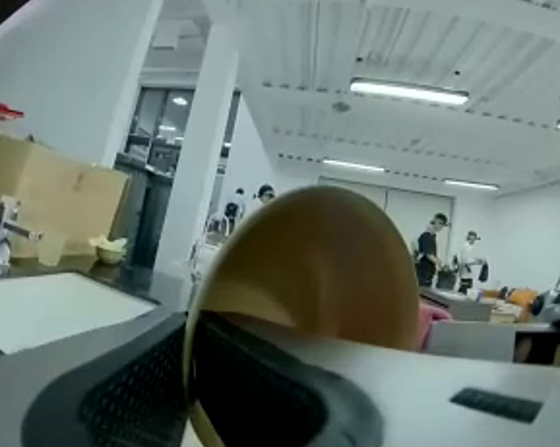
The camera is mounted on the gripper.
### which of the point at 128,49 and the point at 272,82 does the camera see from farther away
the point at 272,82

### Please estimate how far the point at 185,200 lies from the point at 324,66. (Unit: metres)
2.10 metres

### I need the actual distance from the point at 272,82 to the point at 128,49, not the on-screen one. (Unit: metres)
2.45 metres

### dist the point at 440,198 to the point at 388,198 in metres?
0.96 metres

